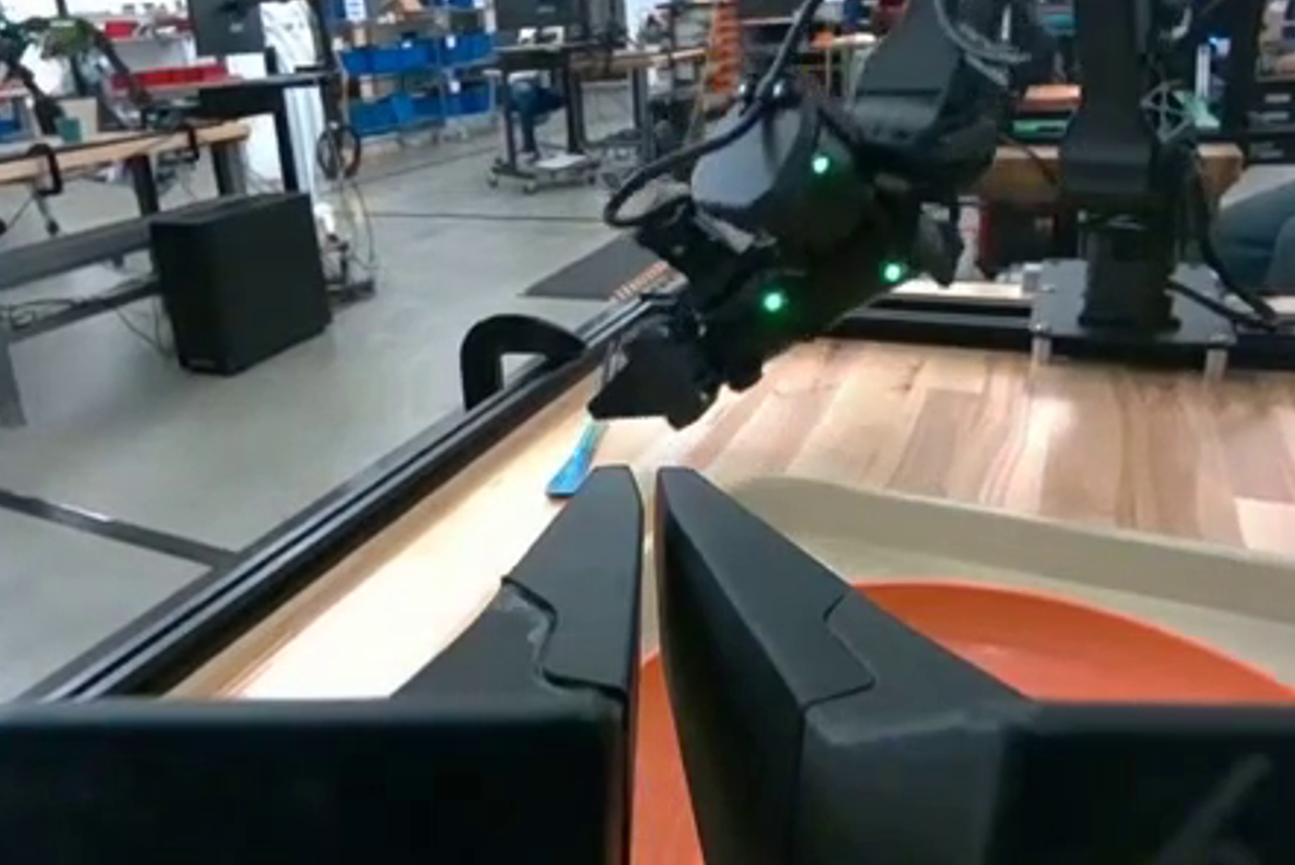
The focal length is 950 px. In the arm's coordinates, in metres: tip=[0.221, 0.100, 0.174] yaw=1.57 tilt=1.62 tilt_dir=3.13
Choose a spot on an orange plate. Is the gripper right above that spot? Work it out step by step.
Orange plate: pixel (1073, 652)
Spot straight below the gripper: below the image
Gap right in the image ≈ 0.163 m
Gap up in the image ≈ 0.208 m
Image right, in the arm's axes = (cos(yaw), sin(yaw)) = (cos(1.57), sin(1.57)) = (0.001, 1.000)
Image up, in the arm's axes = (-sin(yaw), cos(yaw)) = (-1.000, 0.001)
Move = gap right * image right + gap up * image up = 0.163 * (0.001, 1.000) + 0.208 * (-1.000, 0.001) = (-0.208, 0.163) m
Target = tip + move = (0.221, 0.100) + (-0.208, 0.163) = (0.013, 0.263) m
Length of the move = sqrt((-0.208)^2 + 0.163^2) = 0.264 m
Lined up (within 0.02 m)? 0.264 >= 0.02, so no
